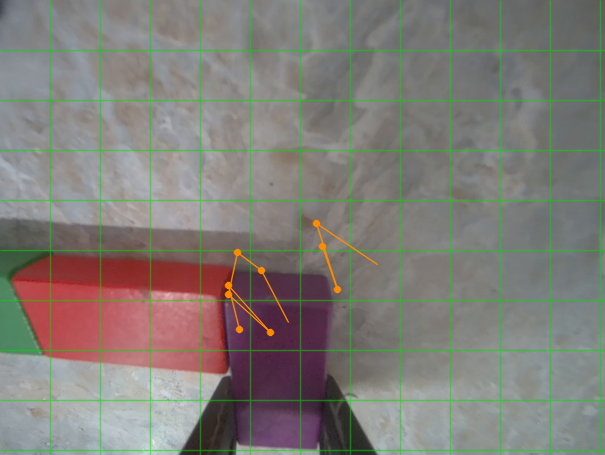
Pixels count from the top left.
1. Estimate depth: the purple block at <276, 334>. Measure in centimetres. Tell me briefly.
Approximately 7.0 centimeters.
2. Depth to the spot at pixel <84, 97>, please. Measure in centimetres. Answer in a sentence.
It's about 6.3 centimeters away.
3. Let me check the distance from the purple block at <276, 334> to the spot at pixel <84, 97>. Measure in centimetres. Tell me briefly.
Around 7.9 centimeters, point to point.
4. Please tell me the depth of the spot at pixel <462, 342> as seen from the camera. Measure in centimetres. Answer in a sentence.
The spot at pixel <462, 342> sits about 9.1 centimeters away.
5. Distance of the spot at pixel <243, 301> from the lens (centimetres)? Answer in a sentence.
That's 6.6 centimeters.
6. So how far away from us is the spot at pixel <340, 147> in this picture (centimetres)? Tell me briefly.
6.9 centimeters.
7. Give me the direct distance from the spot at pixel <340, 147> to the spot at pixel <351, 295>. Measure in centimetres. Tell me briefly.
4.4 centimeters or so.
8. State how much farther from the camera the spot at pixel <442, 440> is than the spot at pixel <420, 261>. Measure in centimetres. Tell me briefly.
Roughly 2.8 centimeters.
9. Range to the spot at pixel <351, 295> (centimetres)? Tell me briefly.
About 8.5 centimeters from the camera.
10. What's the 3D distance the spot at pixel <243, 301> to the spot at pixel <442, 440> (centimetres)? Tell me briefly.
Close to 10.5 centimeters.
